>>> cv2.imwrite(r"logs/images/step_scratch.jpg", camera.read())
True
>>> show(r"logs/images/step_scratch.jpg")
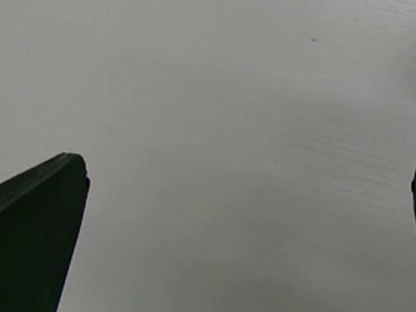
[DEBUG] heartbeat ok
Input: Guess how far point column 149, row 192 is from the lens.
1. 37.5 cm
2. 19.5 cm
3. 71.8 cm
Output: 1
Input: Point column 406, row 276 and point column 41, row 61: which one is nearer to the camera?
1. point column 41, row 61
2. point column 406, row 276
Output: 2
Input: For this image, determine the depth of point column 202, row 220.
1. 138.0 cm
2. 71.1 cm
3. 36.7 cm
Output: 3
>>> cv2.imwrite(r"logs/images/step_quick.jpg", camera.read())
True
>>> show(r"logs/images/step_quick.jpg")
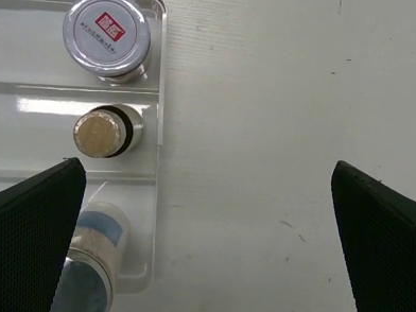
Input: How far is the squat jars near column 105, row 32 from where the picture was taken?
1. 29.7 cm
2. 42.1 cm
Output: 1
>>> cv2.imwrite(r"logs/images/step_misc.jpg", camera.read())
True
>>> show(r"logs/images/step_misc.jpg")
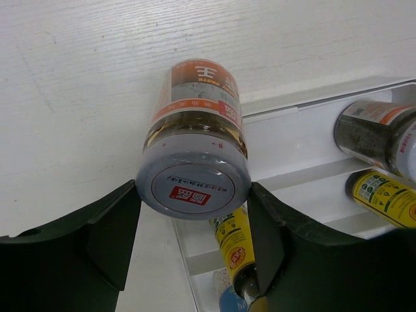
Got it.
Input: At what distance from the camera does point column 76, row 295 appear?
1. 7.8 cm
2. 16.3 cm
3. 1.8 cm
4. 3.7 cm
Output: 1
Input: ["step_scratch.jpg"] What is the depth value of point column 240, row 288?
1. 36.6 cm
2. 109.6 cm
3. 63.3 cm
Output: 1
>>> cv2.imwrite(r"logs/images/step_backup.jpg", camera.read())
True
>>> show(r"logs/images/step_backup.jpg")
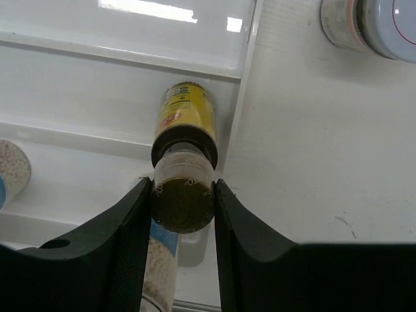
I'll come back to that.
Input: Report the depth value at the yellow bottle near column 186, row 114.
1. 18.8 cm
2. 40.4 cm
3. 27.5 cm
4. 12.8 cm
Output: 1
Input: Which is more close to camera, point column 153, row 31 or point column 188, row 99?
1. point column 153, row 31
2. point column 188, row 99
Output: 2
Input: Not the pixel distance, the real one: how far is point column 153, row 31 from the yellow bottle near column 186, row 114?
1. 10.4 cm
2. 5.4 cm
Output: 1
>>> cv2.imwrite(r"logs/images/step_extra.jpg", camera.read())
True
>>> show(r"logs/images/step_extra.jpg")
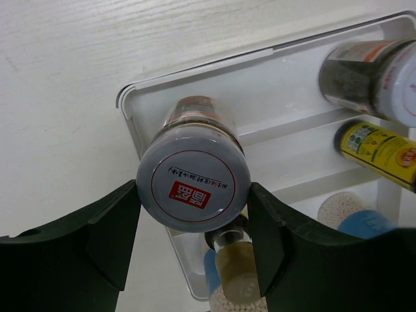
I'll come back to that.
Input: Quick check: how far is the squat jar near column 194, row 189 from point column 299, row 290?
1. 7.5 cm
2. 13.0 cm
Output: 1
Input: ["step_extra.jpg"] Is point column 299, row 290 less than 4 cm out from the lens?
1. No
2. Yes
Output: 1
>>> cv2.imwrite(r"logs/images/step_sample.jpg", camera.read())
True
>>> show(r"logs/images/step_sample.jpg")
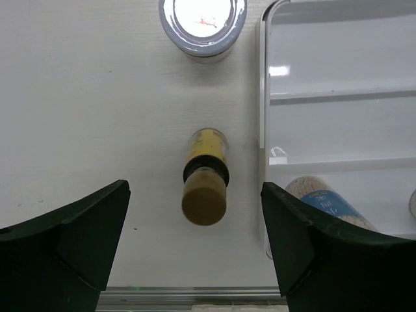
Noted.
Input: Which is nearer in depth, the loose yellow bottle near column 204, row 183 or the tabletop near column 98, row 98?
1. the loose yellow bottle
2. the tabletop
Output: 1
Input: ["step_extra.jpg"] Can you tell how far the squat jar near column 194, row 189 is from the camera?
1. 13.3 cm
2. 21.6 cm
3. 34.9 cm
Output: 1
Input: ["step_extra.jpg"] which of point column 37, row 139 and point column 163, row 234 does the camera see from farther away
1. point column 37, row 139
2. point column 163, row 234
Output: 2
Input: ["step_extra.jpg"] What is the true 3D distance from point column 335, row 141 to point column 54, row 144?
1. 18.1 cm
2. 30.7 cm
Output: 2
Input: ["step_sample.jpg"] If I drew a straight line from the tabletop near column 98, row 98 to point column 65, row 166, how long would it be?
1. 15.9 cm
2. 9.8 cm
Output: 2
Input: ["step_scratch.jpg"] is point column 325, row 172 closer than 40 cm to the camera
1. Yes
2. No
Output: 1
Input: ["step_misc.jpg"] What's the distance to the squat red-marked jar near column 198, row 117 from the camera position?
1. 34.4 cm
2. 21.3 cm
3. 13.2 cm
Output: 3
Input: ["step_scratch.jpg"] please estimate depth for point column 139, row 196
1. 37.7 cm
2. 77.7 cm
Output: 1
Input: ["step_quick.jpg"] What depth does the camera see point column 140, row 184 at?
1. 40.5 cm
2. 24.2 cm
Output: 1
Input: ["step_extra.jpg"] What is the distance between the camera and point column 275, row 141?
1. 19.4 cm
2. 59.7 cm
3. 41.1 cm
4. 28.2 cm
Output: 4
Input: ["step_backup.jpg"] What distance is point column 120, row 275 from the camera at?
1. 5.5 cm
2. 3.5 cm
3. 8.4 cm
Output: 3
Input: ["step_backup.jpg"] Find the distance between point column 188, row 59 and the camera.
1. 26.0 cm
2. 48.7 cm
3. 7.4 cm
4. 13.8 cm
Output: 1
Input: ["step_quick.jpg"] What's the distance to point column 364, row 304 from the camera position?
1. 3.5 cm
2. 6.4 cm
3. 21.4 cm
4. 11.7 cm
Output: 4
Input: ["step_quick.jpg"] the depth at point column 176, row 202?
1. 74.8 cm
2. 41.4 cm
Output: 2
